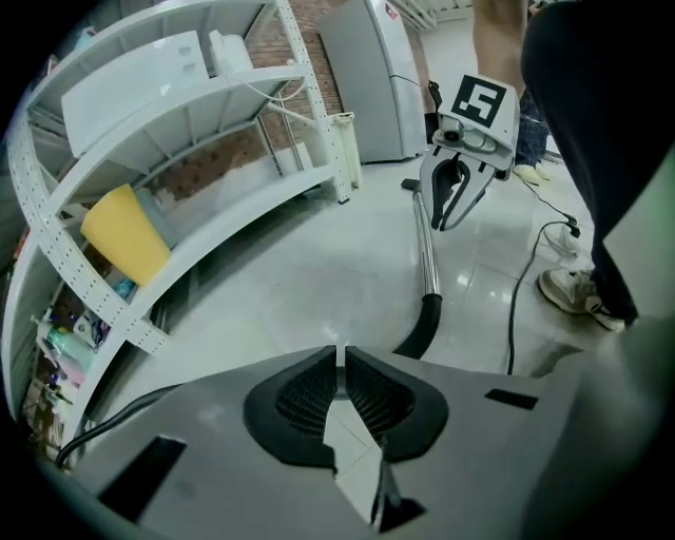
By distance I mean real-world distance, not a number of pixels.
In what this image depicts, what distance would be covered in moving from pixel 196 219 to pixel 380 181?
1126mm

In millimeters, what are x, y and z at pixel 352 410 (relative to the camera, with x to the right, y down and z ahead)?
(17, 204, 184)

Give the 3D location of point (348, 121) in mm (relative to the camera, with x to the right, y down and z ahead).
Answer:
(35, -696, 594)

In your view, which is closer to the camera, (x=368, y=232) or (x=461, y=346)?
(x=461, y=346)

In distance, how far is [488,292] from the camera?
0.810 feet

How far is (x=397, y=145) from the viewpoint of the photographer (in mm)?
1063

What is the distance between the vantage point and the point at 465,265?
12.15 inches

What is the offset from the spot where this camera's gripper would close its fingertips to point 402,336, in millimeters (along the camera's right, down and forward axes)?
(95, 61, 137)

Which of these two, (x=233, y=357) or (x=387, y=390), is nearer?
(x=387, y=390)

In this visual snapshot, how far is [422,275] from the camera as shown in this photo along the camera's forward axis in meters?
0.325

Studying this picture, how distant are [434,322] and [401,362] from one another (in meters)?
0.201

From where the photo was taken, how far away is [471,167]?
140 millimetres

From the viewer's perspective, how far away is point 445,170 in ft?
0.572

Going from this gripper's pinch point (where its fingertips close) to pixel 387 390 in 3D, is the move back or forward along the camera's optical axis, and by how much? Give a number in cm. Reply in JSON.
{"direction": "back", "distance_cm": 4.7}

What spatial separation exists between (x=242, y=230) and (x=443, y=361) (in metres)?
1.102

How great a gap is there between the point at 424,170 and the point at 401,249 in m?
0.236

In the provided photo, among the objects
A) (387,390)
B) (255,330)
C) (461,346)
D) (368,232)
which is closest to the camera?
(387,390)

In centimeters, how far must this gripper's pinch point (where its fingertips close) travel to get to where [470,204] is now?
20.5

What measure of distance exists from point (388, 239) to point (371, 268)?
0.122m

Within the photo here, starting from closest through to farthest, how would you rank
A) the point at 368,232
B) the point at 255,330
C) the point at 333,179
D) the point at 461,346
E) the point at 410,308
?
1. the point at 461,346
2. the point at 410,308
3. the point at 255,330
4. the point at 368,232
5. the point at 333,179

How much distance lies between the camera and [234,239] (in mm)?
809

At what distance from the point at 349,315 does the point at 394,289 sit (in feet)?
0.354

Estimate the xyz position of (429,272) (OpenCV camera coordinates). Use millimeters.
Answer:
(189, 8, 315)

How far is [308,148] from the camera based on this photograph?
2.428 feet

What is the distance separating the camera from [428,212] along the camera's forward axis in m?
0.194

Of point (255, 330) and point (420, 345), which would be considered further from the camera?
point (255, 330)

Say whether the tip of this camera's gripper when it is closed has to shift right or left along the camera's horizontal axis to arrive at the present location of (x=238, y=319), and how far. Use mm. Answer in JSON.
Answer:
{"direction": "left", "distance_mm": 276}
